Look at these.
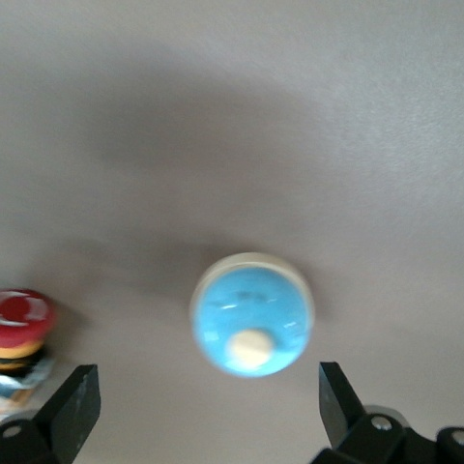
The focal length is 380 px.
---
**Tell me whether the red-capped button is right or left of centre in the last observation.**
left

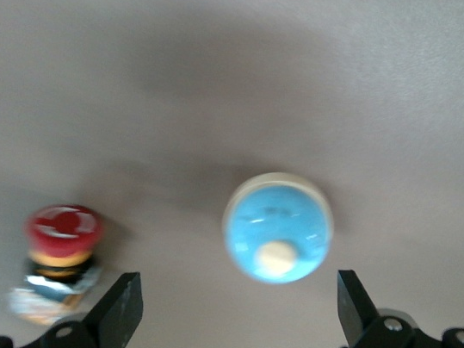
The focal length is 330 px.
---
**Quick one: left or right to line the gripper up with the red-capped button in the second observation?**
left

